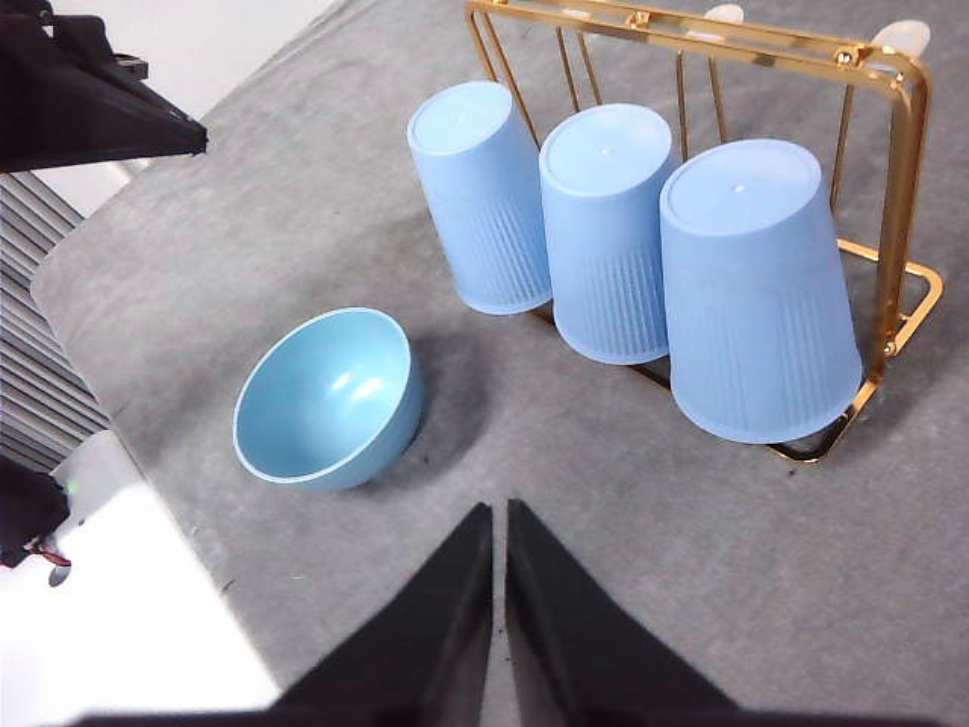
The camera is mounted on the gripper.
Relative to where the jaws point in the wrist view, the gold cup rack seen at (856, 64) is 8.2 centimeters up.
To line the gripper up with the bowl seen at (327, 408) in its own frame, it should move 11.3 centimeters left and 12.2 centimeters down.
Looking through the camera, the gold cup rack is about 22.3 centimeters away.
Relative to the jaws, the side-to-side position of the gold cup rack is 11.6 centimeters right.
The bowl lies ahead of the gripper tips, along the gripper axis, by 31.0 centimeters.
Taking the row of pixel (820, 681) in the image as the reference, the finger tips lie above it.
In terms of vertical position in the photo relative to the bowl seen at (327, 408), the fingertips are further down.
